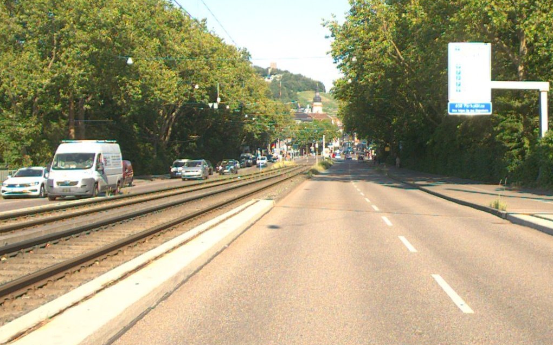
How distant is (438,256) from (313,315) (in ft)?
19.2

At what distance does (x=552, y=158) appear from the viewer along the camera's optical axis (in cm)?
3659

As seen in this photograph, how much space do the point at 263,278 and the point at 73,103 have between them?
2480 inches

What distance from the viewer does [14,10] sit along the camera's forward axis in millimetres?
61750

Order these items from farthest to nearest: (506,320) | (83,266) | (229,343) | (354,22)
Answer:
(354,22)
(83,266)
(506,320)
(229,343)

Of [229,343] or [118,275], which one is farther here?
[118,275]

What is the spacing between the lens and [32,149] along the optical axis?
63.7 meters

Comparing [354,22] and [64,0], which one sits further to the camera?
[354,22]

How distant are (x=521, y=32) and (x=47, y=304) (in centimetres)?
3785

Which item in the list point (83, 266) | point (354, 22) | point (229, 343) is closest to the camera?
point (229, 343)

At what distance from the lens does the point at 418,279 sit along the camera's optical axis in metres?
11.5

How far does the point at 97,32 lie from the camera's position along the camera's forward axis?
184 ft

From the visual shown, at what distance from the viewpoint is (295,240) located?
17064mm

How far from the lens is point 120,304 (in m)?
8.58

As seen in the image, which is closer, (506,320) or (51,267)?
(506,320)

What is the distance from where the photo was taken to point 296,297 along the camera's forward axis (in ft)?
32.4

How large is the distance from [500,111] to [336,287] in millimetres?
32759

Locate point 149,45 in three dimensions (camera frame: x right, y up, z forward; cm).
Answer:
(-960, 922, 6743)

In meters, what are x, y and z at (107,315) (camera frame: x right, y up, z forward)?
(-1.48, -1.21, 7.95)

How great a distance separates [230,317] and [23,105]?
57.0 metres

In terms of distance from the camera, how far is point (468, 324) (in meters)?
8.25

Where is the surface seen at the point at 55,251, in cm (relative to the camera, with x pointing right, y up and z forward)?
(-360, -123, 1480)

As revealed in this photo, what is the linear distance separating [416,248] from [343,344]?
27.5ft
